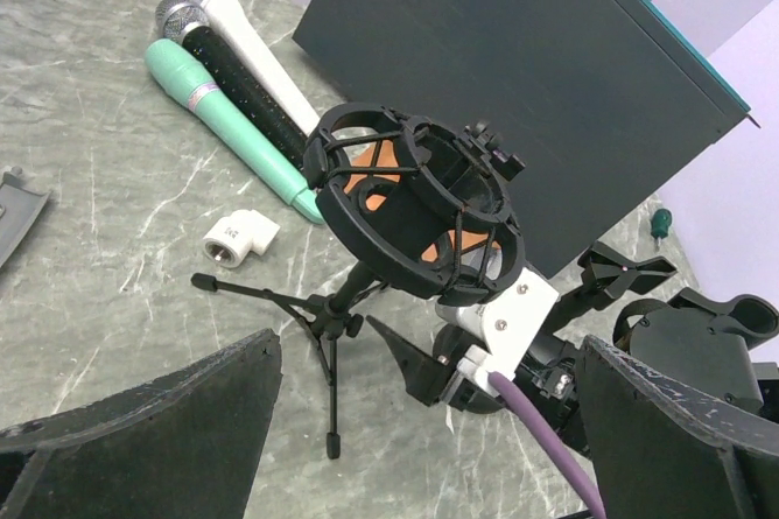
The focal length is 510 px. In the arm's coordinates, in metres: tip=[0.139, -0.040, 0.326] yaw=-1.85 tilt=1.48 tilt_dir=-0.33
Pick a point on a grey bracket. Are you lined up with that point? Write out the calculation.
Grey bracket: pixel (22, 203)
Where the gripper would land, going straight down: (215, 501)
Gap right in the image ~ -0.198 m
Gap up in the image ~ 0.198 m
Image right, in the arm's axes = (cos(yaw), sin(yaw)) = (cos(-1.85), sin(-1.85)) = (-0.276, -0.961)
Image up, in the arm's axes = (-sin(yaw), cos(yaw)) = (0.961, -0.276)
Move = gap right * image right + gap up * image up = -0.198 * (-0.276, -0.961) + 0.198 * (0.961, -0.276) = (0.245, 0.136) m
New position = tip + move = (0.139, -0.040) + (0.245, 0.136) = (0.384, 0.096) m
Length of the move = sqrt(0.245**2 + 0.136**2) = 0.280 m
Lined up (within 0.02 m)? 0.280 >= 0.02, so no
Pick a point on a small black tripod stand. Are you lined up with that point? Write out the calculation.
Small black tripod stand: pixel (331, 323)
Where the gripper would land, going straight down: (215, 501)
Gap right in the image ~ 0.049 m
Gap up in the image ~ 0.139 m
Image right, in the arm's axes = (cos(yaw), sin(yaw)) = (cos(-1.85), sin(-1.85)) = (-0.276, -0.961)
Image up, in the arm's axes = (-sin(yaw), cos(yaw)) = (0.961, -0.276)
Move = gap right * image right + gap up * image up = 0.049 * (-0.276, -0.961) + 0.139 * (0.961, -0.276) = (0.120, -0.085) m
New position = tip + move = (0.139, -0.040) + (0.120, -0.085) = (0.259, -0.125) m
Length of the move = sqrt(0.120**2 + (-0.085)**2) = 0.147 m
Lined up (within 0.02 m)? 0.147 >= 0.02, so no
